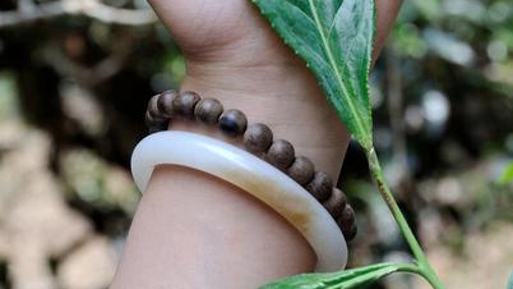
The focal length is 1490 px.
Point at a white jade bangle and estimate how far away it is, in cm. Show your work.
Pixel: (248, 182)
Edges: (146, 136), (347, 248)
Span in the image = √((347 − 146)² + (248 − 136)²) = 230 px
True span ≈ 7.3 cm
Depth = focal length × true span ÷ span in the image = 1490 × 7.3 ÷ 230 = 47.3 cm
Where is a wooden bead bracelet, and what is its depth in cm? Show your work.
Pixel: (257, 146)
Edges: (162, 92), (354, 210)
Span in the image = √((354 − 162)² + (210 − 92)²) = 225 px
True span ≈ 7.2 cm
Depth = focal length × true span ÷ span in the image = 1490 × 7.2 ÷ 225 = 47.7 cm
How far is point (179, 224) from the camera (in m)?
0.477
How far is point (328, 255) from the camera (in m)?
0.485
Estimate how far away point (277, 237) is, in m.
0.479
